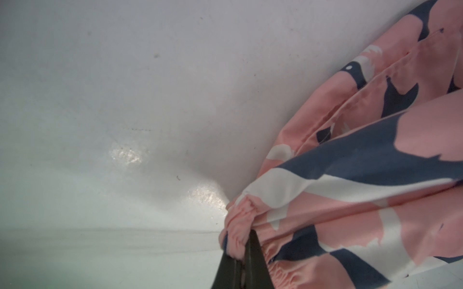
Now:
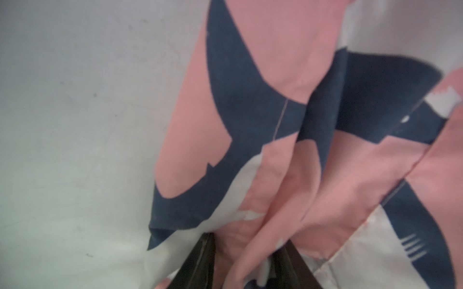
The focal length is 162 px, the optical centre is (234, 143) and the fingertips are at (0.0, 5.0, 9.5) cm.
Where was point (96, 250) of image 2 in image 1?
[186, 176]
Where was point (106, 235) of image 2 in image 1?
[201, 167]
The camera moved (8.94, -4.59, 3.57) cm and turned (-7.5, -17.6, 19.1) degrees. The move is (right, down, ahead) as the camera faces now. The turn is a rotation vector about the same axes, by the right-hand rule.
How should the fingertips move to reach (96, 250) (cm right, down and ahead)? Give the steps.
Match in image 1: (186, 176)
Lens distortion: small
Without the rotation = (186, 176) rotated by (7.5, 17.6, -19.1) degrees = (246, 159)
Parallax in x = 246 - 96 = 150 px
Pixels from centre = 246 - 234 = 12 px
Depth = (focal length * move right - pixels from centre * move ahead) / parallax = (162 * 8.94 - 12 * 3.57) / 150 = (1448.28 - 42.84) / 150 = 1405.44 / 150 = 9.4 cm
Right of the camera: about -8.1 cm
Down from the camera: about 5.8 cm
Offset = (right, down, depth) - fingertips = (-8.1, 5.8, 9.4) - (0.0, 5.0, 9.5) = (-8.1, 0.8, -0.1) cm
Would closing now pinch that exact spot? no
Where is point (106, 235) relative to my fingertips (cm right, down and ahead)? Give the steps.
Match in image 1: (201, 167)
Lens distortion: small
Without the rotation = (201, 167) rotated by (7.5, 17.6, -19.1) degrees = (257, 147)
Parallax in x = 257 - 106 = 151 px
Pixels from centre = 257 - 234 = 23 px
Depth = (focal length * move right - pixels from centre * move ahead) / parallax = (162 * 8.94 - 23 * 3.57) / 151 = (1448.28 - 82.11) / 151 = 1366.17 / 151 = 9.0 cm
Right of the camera: about -7.1 cm
Down from the camera: about 4.8 cm
Offset = (right, down, depth) - fingertips = (-7.1, 4.8, 9.0) - (0.0, 5.0, 9.5) = (-7.1, -0.2, -0.5) cm
Would closing now pinch that exact spot? no
